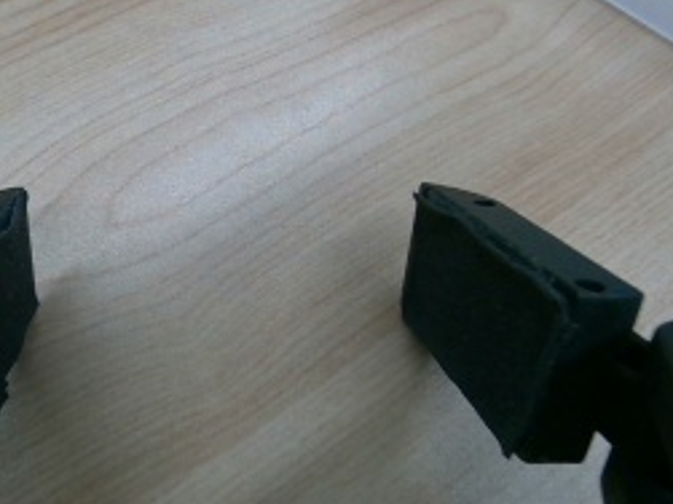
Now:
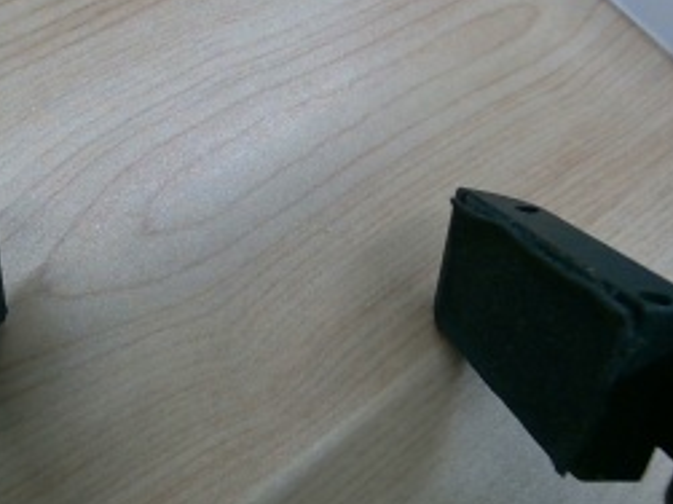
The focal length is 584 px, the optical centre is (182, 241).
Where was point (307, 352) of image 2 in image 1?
[257, 341]
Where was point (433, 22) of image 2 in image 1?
[401, 27]
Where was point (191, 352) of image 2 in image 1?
[146, 338]
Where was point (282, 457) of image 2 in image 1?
[228, 440]
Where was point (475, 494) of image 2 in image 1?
[415, 481]
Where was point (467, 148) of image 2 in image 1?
[428, 148]
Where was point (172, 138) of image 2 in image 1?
[140, 135]
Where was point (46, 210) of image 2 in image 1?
hidden
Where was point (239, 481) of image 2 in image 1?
[185, 462]
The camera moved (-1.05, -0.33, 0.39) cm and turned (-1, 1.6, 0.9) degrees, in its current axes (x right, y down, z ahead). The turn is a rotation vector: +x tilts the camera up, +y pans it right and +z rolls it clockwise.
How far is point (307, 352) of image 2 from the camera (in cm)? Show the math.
In image 1: (257, 341)
Lens distortion: small
Without the rotation = (257, 341) rotated by (1, -1.6, -0.9) degrees = (242, 329)
Parallax in x = 242 − 307 = -65 px
Pixels from centre = 242 − 182 = 60 px
Depth = (focal length × move right − pixels from centre × move ahead) / parallax = (584 × (-1.05) − 60 × 0.39) / (-65) = (-613.2 − 23.4) / (-65) = -636.6 / (-65) = 9.8 cm
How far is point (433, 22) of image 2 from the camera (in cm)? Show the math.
In image 1: (401, 27)
Lens distortion: small
Without the rotation = (401, 27) rotated by (1, -1.6, -0.9) degrees = (381, 14)
Parallax in x = 381 − 433 = -52 px
Pixels from centre = 381 − 182 = 199 px
Depth = (focal length × move right − pixels from centre × move ahead) / parallax = (584 × (-1.05) − 199 × 0.39) / (-52) = (-613.2 − 77.61) / (-52) = -690.81 / (-52) = 13.3 cm
